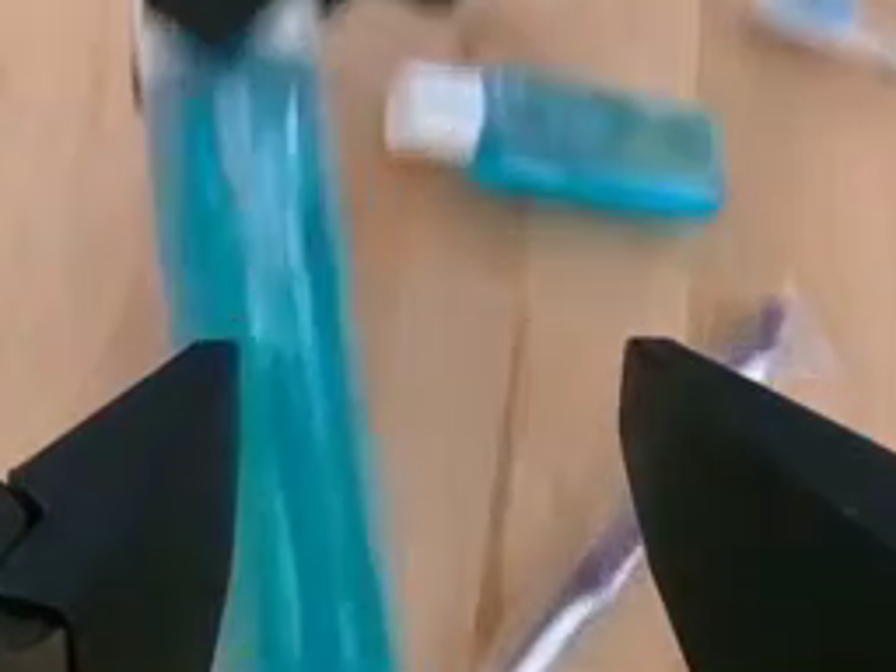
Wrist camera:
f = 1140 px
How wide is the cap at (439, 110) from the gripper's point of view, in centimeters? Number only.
2.4
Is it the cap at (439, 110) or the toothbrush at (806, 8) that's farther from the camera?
toothbrush
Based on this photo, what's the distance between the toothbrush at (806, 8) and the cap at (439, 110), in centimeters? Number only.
15.7
